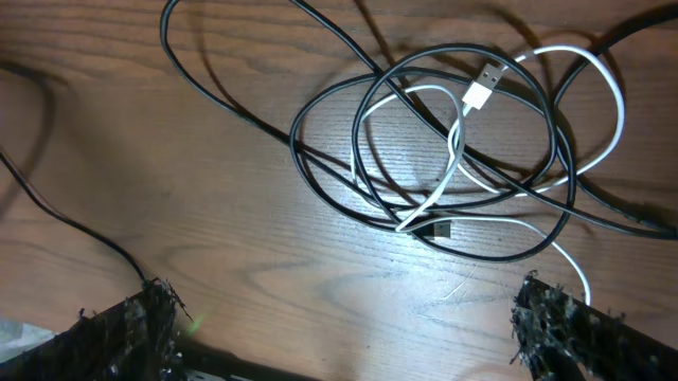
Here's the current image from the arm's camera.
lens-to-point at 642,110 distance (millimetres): 203
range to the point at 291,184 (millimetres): 311
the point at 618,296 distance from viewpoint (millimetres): 263
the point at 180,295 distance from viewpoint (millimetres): 455
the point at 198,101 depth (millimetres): 300
